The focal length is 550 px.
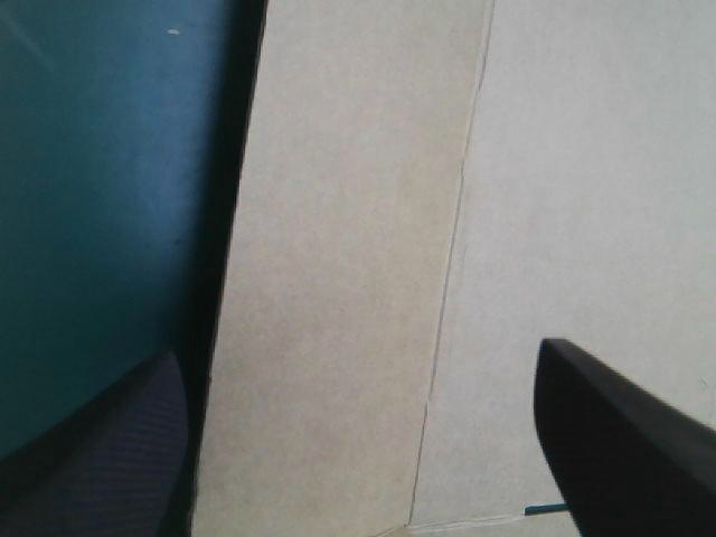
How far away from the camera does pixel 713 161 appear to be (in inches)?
11.41

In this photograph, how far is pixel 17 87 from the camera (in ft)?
0.54

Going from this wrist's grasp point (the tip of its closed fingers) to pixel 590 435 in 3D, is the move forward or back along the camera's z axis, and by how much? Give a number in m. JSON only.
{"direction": "back", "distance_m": 0.025}

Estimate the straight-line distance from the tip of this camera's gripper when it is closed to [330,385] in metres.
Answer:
0.09

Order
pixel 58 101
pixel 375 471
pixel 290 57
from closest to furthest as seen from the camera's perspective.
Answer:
pixel 58 101 → pixel 290 57 → pixel 375 471

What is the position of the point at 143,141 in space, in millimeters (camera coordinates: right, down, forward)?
(-67, -32, 178)

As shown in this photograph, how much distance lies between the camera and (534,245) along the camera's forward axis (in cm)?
24.6

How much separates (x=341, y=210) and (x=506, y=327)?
9.4cm

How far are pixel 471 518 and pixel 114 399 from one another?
197mm

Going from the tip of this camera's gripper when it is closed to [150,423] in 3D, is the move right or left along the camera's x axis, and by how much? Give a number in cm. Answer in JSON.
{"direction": "left", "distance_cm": 3.8}

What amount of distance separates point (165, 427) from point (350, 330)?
0.355 ft

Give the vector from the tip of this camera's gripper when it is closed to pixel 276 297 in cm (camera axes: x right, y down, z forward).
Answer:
(-2.9, -1.2, 7.5)

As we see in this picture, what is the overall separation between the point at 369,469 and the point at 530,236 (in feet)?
0.39

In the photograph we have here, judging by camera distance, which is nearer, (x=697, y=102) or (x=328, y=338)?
(x=328, y=338)

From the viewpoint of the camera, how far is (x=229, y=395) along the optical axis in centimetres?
18.9

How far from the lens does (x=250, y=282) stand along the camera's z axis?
0.19m

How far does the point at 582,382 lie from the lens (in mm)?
97

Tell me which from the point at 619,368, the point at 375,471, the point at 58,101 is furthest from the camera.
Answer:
the point at 619,368

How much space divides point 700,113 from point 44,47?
0.961 feet

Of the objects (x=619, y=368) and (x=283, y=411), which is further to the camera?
(x=619, y=368)

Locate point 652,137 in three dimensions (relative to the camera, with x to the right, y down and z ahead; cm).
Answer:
(14.5, -5.1, 27.1)

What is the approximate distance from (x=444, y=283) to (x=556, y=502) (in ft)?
0.41

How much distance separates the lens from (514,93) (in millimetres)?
237

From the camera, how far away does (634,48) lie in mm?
264

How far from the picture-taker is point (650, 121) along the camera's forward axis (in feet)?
0.89

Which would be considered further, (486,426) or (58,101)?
(486,426)

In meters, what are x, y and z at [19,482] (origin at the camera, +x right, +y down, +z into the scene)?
(-0.043, 0.031, 0.072)
